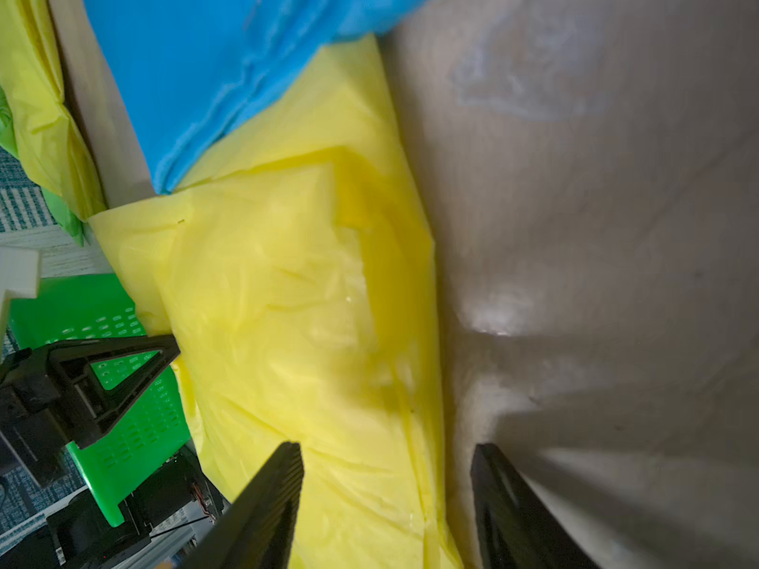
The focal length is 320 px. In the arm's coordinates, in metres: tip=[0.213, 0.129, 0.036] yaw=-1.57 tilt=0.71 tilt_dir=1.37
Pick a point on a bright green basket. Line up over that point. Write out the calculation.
Bright green basket: pixel (79, 307)
Spot straight below the gripper: (410, 442)
Error right in the picture ≈ -0.359 m
Error up in the picture ≈ -0.043 m, ignoring height (the point only appears above the landing spot because of the viewpoint)
Picture right, in the arm's axes = (cos(yaw), sin(yaw)) = (cos(-1.57), sin(-1.57)) = (0.001, -1.000)
Picture up, in the arm's axes = (-sin(yaw), cos(yaw)) = (1.000, 0.001)
Move = error right × picture right + error up × picture up = -0.359 × (0.001, -1.000) + (-0.043) × (1.000, 0.001) = (-0.043, 0.359) m
New position = tip + move = (0.213, 0.129) + (-0.043, 0.359) = (0.170, 0.488) m
Length of the move = √((-0.043)² + 0.359²) = 0.362 m
Lined up to begin with (within 0.02 m)? 0.362 ≥ 0.02, so no
